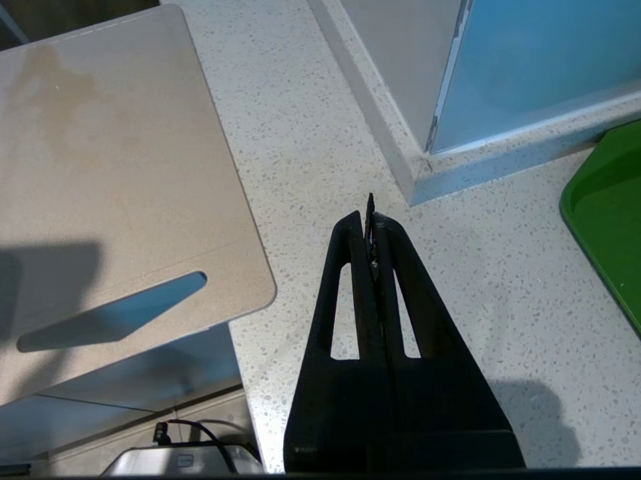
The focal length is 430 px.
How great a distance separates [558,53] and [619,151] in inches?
4.72

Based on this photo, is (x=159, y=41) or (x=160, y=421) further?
(x=160, y=421)

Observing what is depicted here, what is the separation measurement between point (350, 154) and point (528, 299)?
19.3 cm

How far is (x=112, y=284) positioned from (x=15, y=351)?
0.273 ft

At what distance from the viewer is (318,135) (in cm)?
40.3

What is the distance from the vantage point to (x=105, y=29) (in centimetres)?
46.6

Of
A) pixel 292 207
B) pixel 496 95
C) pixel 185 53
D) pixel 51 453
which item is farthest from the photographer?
pixel 51 453

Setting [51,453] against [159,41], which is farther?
[51,453]

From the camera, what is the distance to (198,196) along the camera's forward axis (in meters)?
0.38

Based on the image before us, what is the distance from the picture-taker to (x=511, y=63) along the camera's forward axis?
284 millimetres

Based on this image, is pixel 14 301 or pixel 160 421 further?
pixel 160 421

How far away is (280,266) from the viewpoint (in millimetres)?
348

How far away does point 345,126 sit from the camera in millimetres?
406

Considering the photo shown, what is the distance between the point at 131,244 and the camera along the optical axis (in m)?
0.36

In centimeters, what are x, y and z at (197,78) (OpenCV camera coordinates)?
(-12.3, -16.3, 43.4)

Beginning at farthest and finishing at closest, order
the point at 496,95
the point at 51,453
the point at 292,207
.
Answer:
the point at 51,453, the point at 292,207, the point at 496,95

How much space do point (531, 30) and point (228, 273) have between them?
0.27m

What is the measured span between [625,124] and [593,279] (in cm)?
15.2

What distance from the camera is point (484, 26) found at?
0.25 meters

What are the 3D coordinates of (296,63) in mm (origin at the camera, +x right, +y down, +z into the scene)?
(-24, -182, 443)

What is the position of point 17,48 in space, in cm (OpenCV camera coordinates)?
(-32.7, -20.7, 46.3)

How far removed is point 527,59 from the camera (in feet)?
0.94

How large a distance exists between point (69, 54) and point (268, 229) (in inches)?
11.90
